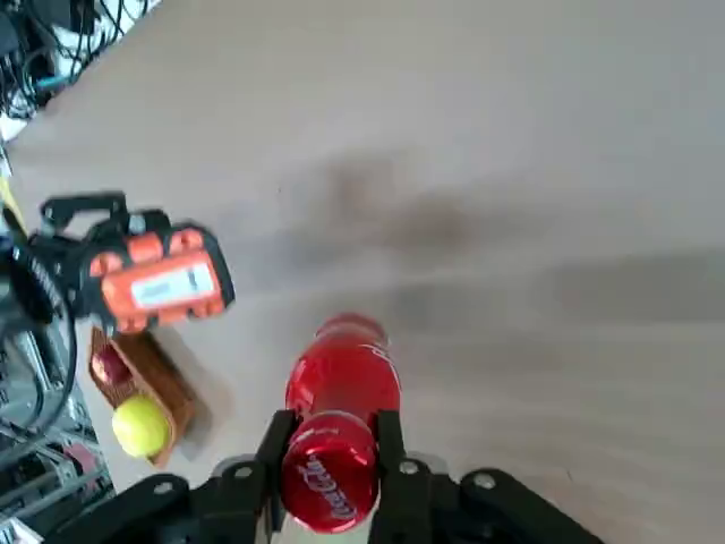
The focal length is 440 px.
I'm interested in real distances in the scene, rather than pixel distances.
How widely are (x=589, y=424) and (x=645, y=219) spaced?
19.2 centimetres

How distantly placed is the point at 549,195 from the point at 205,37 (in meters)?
0.473

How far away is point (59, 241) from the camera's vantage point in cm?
34.9

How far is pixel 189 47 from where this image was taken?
22.90 inches

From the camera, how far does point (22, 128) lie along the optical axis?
37.42 inches

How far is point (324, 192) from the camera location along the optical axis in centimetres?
51.1

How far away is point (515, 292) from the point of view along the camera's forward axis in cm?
40.9

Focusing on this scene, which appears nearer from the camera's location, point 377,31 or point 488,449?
point 377,31

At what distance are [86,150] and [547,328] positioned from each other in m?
0.843

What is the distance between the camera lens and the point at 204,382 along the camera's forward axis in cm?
77.9

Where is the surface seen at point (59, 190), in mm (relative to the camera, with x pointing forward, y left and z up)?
(918, 643, 175)

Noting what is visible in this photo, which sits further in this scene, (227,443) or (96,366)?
(96,366)

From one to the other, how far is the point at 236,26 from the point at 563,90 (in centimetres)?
39.2

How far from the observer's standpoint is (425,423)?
0.511 m

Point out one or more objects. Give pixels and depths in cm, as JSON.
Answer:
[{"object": "bottle", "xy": [339, 414], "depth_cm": 13.3}, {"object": "scanner", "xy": [158, 280], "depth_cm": 30.9}]

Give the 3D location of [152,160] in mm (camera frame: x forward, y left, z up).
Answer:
(694, 337, 181)

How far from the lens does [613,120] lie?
1.091 ft

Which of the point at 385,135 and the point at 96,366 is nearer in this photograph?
the point at 385,135
